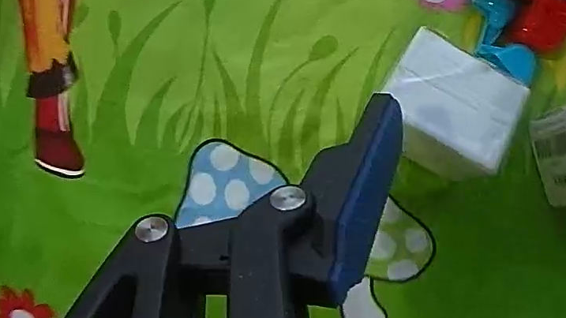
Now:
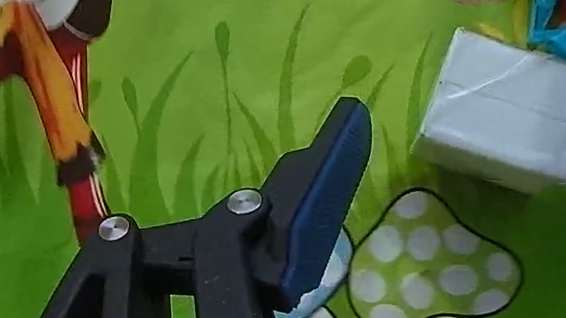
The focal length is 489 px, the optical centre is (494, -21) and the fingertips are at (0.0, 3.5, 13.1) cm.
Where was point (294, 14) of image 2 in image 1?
out of view
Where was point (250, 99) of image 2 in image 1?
[227, 54]
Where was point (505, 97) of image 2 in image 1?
[450, 90]
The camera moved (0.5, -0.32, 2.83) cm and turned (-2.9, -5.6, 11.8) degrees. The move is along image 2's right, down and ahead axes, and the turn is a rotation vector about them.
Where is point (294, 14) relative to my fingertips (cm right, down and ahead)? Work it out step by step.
In image 1: out of view, so can't triangulate
Estimated depth ≈ 17.3 cm
Right of the camera ≈ -7.5 cm
Down from the camera ≈ 1.3 cm
From the fingertips = (right, down, depth) − fingertips = (-7.5, 1.3, 17.3) − (0.0, 3.5, 13.1) = (-7.5, -2.2, 4.2) cm
Between the fingers? no
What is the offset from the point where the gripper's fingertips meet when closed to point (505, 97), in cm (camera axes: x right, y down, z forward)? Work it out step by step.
In image 1: (450, 90)
Lens distortion: small
Corrected for the turn = (450, 90) rotated by (2.9, 5.6, -11.8) degrees = (519, 66)
Disparity in y = 66 − 97 = -31 px
Pixels from centre = 66 − (-21) = 87 px
Depth = (focal length × move down − pixels from centre × move ahead) / disparity = (489 × (-0.32) − 87 × 2.83) / (-31) = (-156.48 − 246.21) / (-31) = -402.69 / (-31) = 13.0 cm
Right of the camera = (x − centre x) × depth / focal length = (505 − 494) × 13.0 / 489 = 0.3 cm
Down from the camera = (y − centre y) × depth / focal length = (97 − (-21)) × 13.0 / 489 = 3.1 cm
From the fingertips = (right, down, depth) − fingertips = (0.3, 3.1, 13.0) − (0.0, 3.5, 13.1) = (0.3, -0.4, -0.1) cm
Between the fingers? yes
